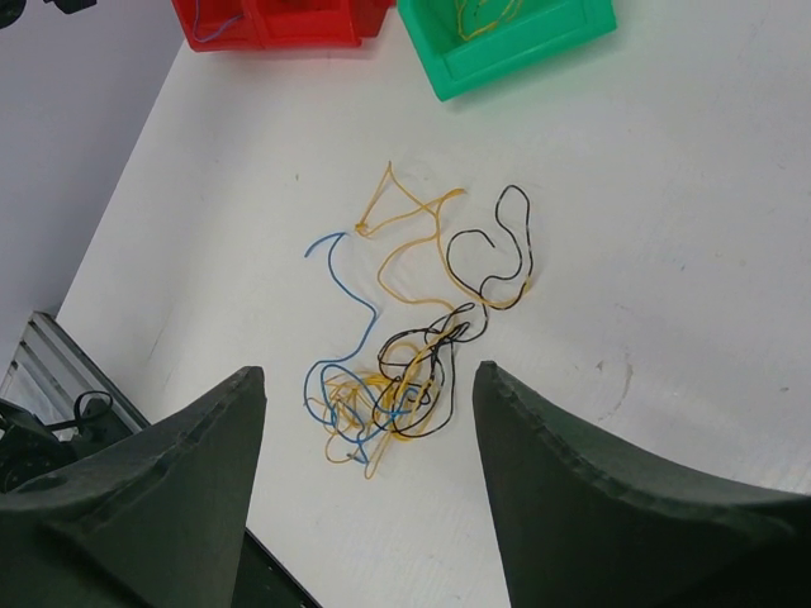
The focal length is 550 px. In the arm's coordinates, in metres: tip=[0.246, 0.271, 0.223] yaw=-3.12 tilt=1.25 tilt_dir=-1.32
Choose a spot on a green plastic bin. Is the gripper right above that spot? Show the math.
Green plastic bin: at (468, 50)
Going straight down, the gripper lands at: (574, 427)
Error right in the picture ≈ -0.029 m
Error up in the picture ≈ 0.242 m
Picture right, in the arm's axes = (cos(yaw), sin(yaw)) = (cos(-3.12), sin(-3.12)) = (-1.000, -0.022)
Picture up, in the arm's axes = (-sin(yaw), cos(yaw)) = (0.022, -1.000)
Move = error right × picture right + error up × picture up = -0.029 × (-1.000, -0.022) + 0.242 × (0.022, -1.000) = (0.034, -0.241) m
Goal = tip + move = (0.246, 0.271) + (0.034, -0.241) = (0.280, 0.030) m
Distance to move = √(0.034² + (-0.241)²) = 0.243 m
Lined up (within 0.02 m)? 0.243 ≥ 0.02, so no
